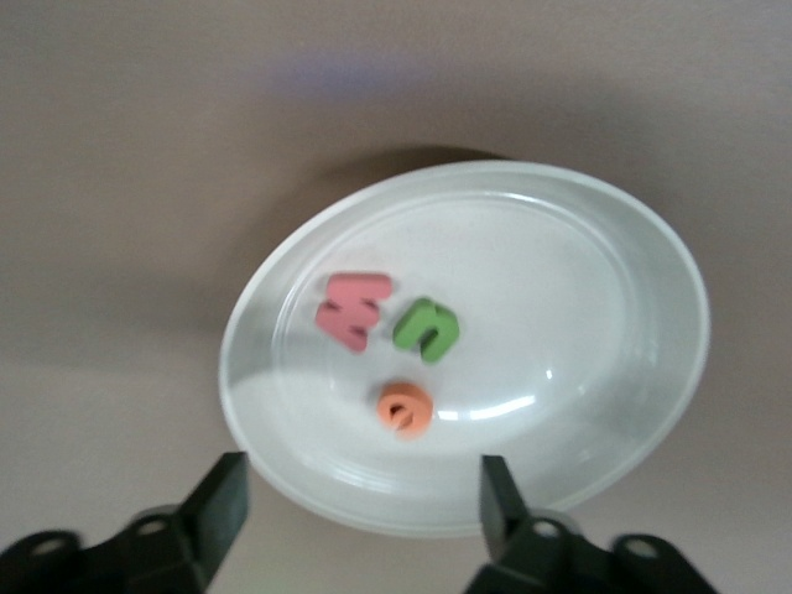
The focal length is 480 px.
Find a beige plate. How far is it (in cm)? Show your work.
Pixel: (594, 298)
Opposite edges: (223, 409), (704, 287)
Span in pixels = √((704 - 223)² + (409 - 287)²) = 496 px
Actual span ≈ 19.2 cm
Depth = focal length · actual span / span in pixels = 480 · 19.2 / 496 = 18.6 cm
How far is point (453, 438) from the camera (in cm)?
24.8
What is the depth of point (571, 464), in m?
0.249
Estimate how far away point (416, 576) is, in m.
0.326
